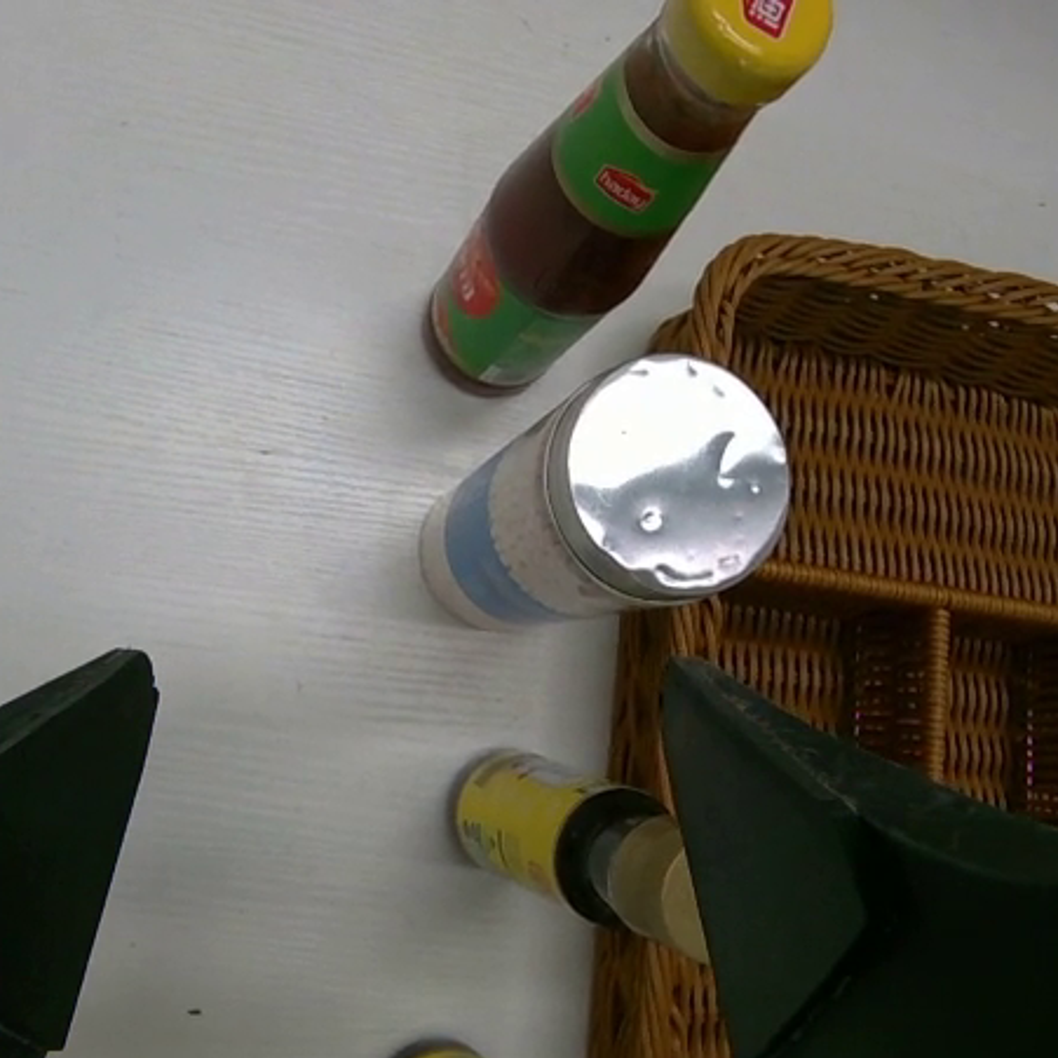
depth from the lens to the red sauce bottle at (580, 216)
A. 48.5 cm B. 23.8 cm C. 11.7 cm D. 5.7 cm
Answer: B
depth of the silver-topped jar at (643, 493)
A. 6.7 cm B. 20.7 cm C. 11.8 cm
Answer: B
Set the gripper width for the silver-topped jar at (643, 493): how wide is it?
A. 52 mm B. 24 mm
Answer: A
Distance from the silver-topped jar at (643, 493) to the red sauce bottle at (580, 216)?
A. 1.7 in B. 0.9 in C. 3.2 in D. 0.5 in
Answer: C
